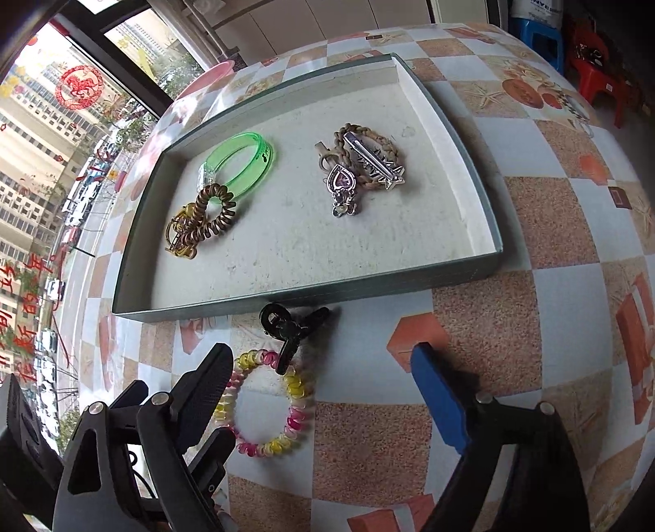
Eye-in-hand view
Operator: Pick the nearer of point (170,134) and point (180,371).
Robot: Closer: point (180,371)
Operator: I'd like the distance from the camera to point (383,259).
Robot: It's 13.7cm away.
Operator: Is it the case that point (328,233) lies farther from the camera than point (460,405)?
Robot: yes
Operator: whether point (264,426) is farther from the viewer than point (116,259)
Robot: no
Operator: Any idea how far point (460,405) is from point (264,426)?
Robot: Around 11.6cm, point to point.
